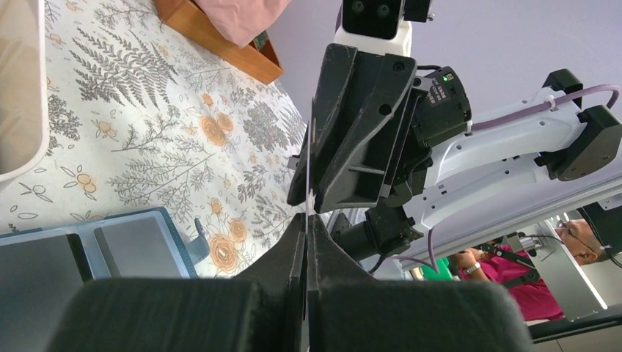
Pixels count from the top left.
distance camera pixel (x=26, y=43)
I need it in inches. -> It's roughly 6.8 inches from the lens.
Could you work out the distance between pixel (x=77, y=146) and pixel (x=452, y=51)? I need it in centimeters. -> I get 70.7 centimeters.
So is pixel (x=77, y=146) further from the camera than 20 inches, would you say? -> No.
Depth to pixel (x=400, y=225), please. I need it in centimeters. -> The depth is 49.5 centimeters.
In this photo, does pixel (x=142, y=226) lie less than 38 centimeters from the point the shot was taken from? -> Yes.
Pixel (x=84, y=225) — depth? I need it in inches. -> 8.5 inches from the camera.
